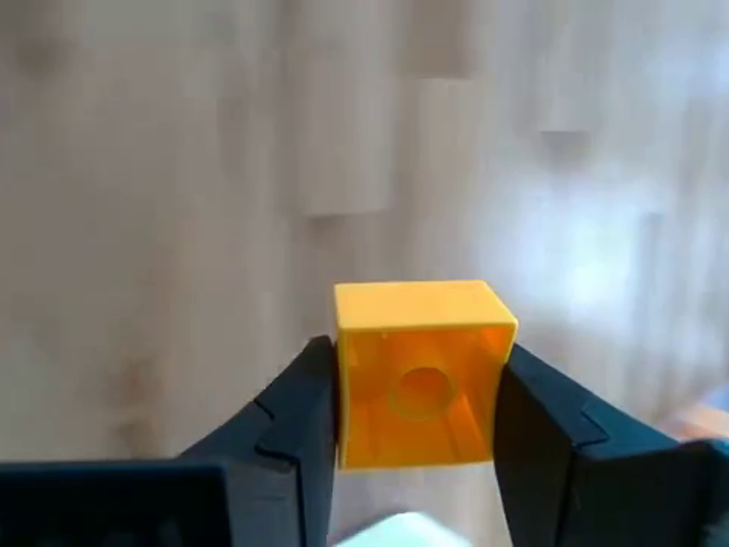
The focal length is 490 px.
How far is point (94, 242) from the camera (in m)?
0.135
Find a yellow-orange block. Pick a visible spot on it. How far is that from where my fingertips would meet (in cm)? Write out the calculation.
Where the fingertips would meet: pixel (407, 360), depth ≈ 10.9 cm
Yellow-orange block: pixel (427, 331), depth ≈ 8.6 cm
Forward = object depth − fingertip depth = 8.6 − 10.9 = -2.3 cm
Right of the fingertips ≈ 0.1 cm
Down from the fingertips ≈ -0.9 cm
Total distance = √(forward² + right² + down²) = √((-2.3)² + 0.1² + (-0.9)²) = 2.5 cm
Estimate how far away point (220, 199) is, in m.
0.151
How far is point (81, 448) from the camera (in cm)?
14.3
